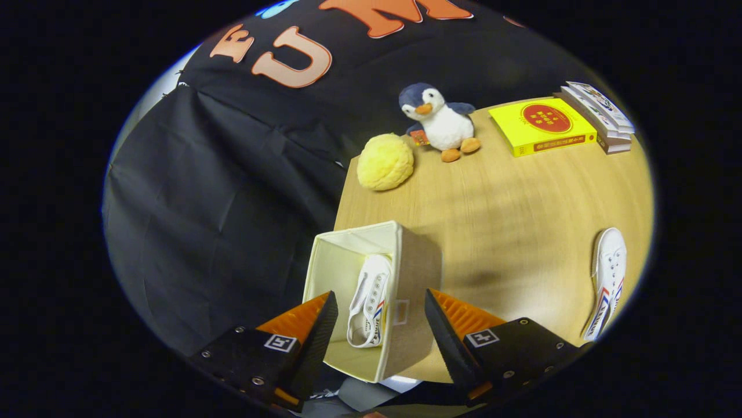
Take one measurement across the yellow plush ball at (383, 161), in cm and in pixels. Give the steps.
Real span ≈ 14.4 cm
Opposite edges: (358, 161), (413, 161)
Span in the image = 413 - 358 = 55 px
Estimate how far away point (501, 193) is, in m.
0.327
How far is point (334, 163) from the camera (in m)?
1.004
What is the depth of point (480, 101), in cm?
45.3
